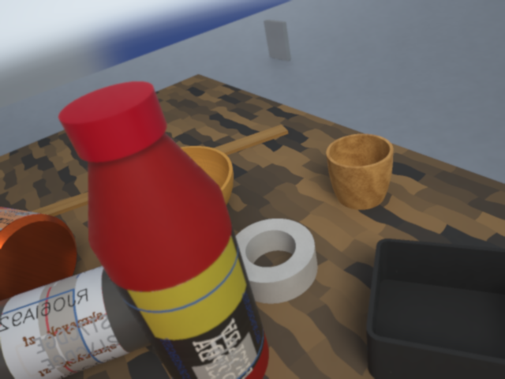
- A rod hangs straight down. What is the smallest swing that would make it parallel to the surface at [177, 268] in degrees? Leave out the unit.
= 0
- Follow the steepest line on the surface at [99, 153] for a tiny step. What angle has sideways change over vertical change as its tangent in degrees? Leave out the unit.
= 0
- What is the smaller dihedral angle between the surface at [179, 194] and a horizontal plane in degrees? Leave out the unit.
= 66
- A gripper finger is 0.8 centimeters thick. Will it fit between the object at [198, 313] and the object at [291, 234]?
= yes
